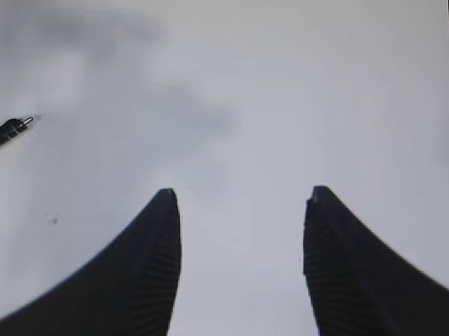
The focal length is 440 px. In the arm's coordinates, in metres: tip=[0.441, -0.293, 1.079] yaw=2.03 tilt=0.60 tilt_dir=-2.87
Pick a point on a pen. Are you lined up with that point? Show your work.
Pen: at (12, 127)
Spot straight below the gripper: (196, 185)
Gap right in the picture ≈ -0.164 m
Gap up in the picture ≈ 0.054 m
Picture right, in the arm's axes = (cos(yaw), sin(yaw)) = (cos(2.03), sin(2.03)) = (-0.443, 0.896)
Picture up, in the arm's axes = (-sin(yaw), cos(yaw)) = (-0.896, -0.443)
Move = gap right × picture right + gap up × picture up = -0.164 × (-0.443, 0.896) + 0.054 × (-0.896, -0.443) = (0.024, -0.171) m
New position = tip + move = (0.441, -0.293) + (0.024, -0.171) = (0.465, -0.464) m
Distance to move = √(0.024² + (-0.171)²) = 0.173 m
Lined up (within 0.02 m)? 0.173 ≥ 0.02, so no
